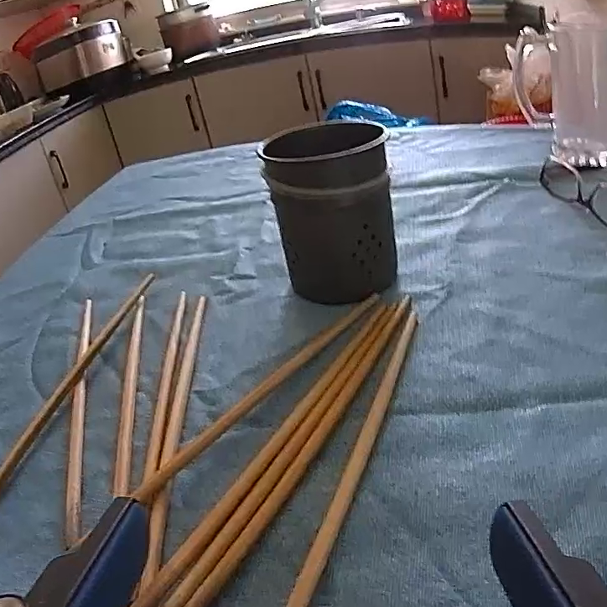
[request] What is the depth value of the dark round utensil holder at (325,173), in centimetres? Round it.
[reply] 27 cm
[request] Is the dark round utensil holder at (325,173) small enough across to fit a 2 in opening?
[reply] no
